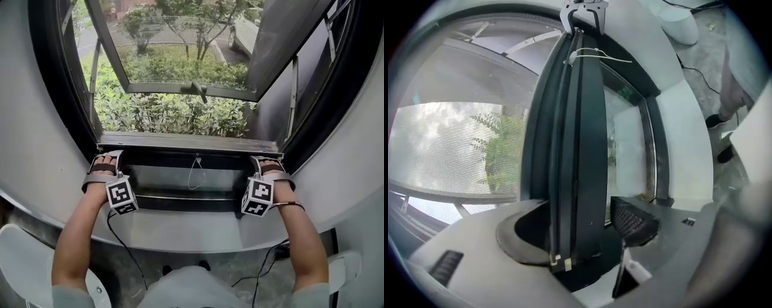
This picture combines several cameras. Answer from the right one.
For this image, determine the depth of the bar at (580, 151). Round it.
5 inches
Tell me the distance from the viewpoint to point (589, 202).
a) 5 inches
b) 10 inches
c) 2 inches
a)
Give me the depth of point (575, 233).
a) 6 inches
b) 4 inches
b)
